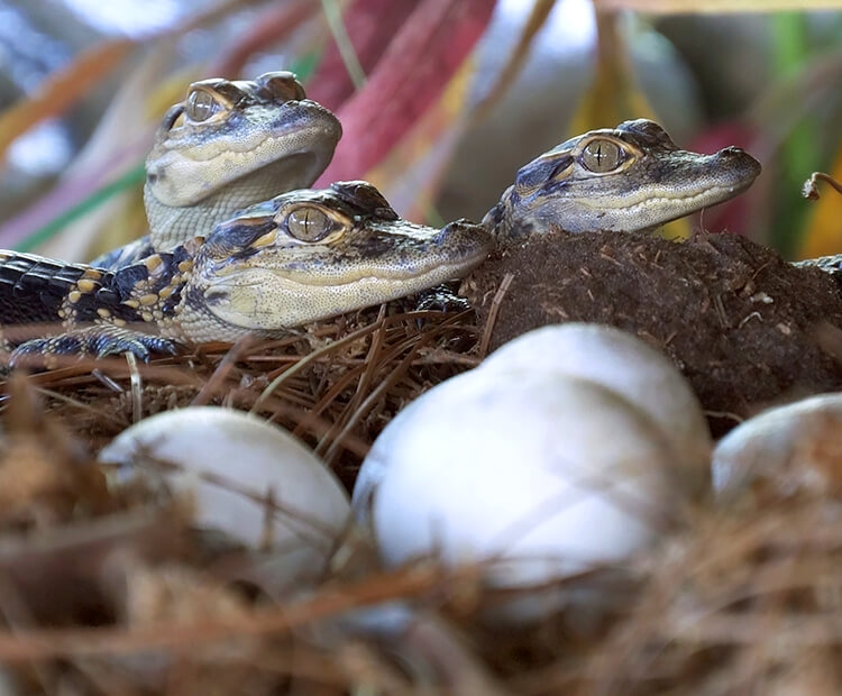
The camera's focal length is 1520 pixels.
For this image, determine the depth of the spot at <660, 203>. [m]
0.318 metres
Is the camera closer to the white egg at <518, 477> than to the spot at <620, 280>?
Yes
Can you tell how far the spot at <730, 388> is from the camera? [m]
0.272 metres
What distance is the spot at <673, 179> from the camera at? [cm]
31.7 centimetres
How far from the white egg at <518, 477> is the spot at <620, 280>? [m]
0.083 metres
